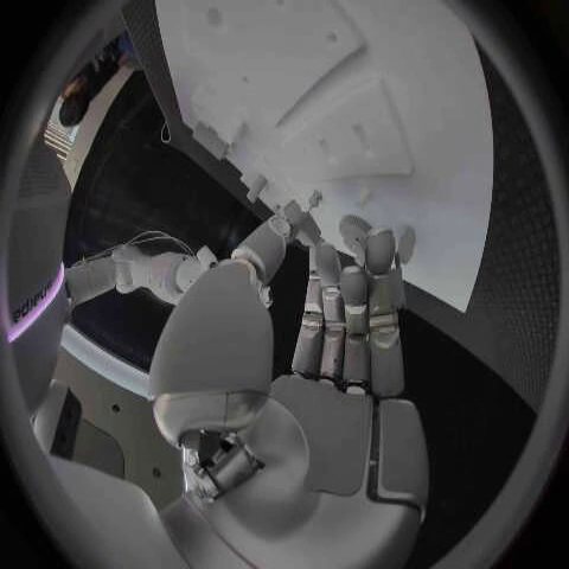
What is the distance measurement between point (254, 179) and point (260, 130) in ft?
0.408

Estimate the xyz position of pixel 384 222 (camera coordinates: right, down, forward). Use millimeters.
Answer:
(105, -54, 144)

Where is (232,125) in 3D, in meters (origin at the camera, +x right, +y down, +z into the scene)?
(-0.065, -0.158, 0.151)

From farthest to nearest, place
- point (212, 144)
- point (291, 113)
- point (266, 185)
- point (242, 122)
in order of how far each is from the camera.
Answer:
point (266, 185) > point (212, 144) > point (242, 122) > point (291, 113)

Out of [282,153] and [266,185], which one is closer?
[282,153]

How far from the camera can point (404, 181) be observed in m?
0.088

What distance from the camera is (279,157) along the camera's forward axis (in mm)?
177

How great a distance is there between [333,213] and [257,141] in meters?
0.132

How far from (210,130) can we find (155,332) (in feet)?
5.315

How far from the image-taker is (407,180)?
86mm

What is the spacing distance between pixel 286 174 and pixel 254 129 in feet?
0.222

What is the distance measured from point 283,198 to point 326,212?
8.2 cm

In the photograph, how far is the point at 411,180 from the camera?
8.2 centimetres

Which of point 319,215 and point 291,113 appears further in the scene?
point 319,215

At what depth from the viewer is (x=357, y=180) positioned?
126mm

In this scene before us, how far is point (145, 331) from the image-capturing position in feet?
3.792

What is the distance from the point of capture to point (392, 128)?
0.202ft

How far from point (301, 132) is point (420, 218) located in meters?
0.116

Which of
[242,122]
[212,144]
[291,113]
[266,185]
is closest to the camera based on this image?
[291,113]

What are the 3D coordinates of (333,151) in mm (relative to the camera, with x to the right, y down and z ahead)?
(39, -87, 108)

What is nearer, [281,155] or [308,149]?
[308,149]

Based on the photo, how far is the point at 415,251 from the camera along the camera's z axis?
136 millimetres

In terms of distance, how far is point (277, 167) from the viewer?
0.659 ft
